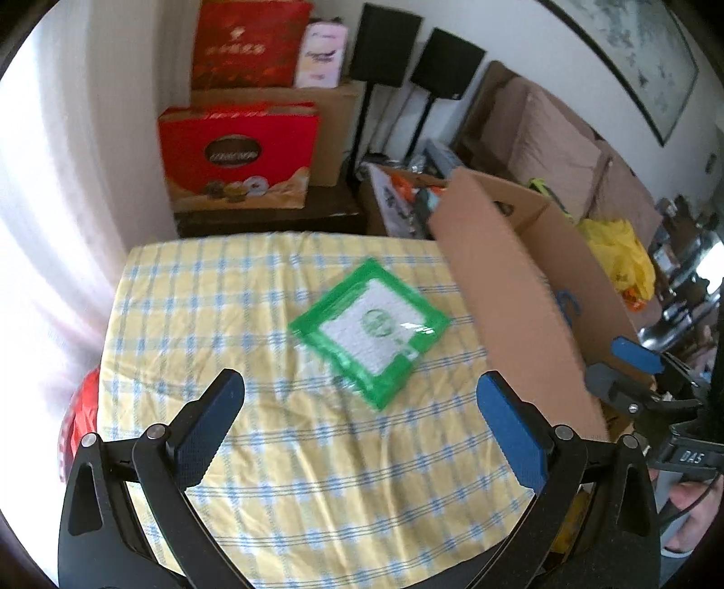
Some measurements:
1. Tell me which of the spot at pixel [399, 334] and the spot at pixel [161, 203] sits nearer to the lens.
spot at pixel [399, 334]
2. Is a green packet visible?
Yes
